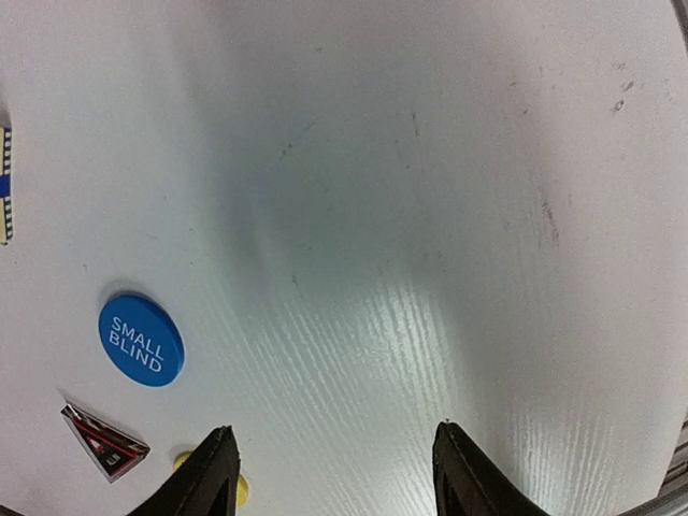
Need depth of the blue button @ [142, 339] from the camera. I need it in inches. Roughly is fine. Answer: ~6 in
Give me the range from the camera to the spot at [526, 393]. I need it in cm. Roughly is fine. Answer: ~15 cm
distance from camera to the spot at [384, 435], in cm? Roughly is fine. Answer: ~16 cm
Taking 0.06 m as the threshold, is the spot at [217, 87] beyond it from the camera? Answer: Yes
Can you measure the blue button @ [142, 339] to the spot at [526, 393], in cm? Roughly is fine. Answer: ~18 cm
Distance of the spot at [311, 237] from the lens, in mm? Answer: ~136 mm
